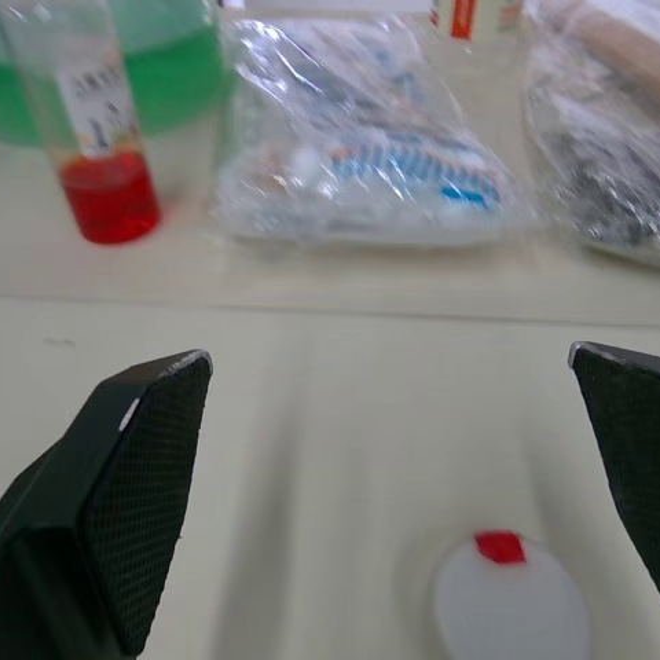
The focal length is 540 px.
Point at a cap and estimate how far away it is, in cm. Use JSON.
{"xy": [512, 602], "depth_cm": 12.1}
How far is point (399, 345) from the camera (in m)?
0.19
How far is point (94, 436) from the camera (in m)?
0.06
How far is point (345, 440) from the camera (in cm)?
16.3
